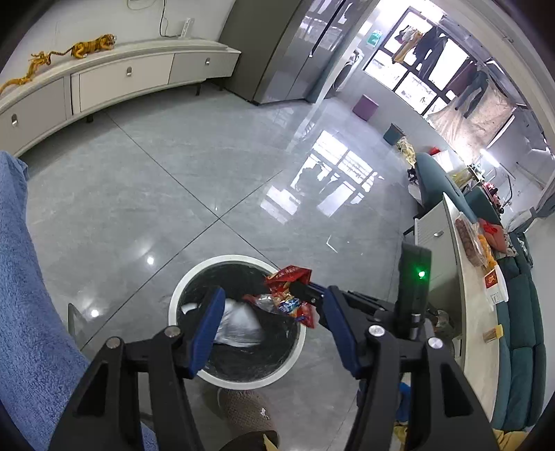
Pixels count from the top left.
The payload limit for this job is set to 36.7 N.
### What depth does the camera see the round trash bin @ (208, 267) at? Roughly is fine.
15 in.

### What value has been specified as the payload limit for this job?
36.7 N

### So is the surface at (376, 279) further from the camera than 90 in, would you say? True or false?
False.

### Is the surface at (242, 217) set back farther from the camera than the surface at (292, 79)? True or false?
False.

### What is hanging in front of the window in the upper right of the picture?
Several pieces of clothing.

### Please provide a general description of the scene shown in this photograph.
The photograph shows an indoor room with a shiny grey tiled floor, viewed from above at a tilt. A round bin with a dark interior and a pale rim stands near the gripper, with a low white cabinet along the upper left and a cluttered white surface on the right. Clothes hang in front of a bright window in the upper right.

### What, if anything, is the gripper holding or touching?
The gripper appears to be holding a crumpled red wrapper above the round bin.

### The surface at (391, 83) is how far from the camera? Roughly is fine.
98 in.

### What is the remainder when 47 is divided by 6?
The remainder is 5.

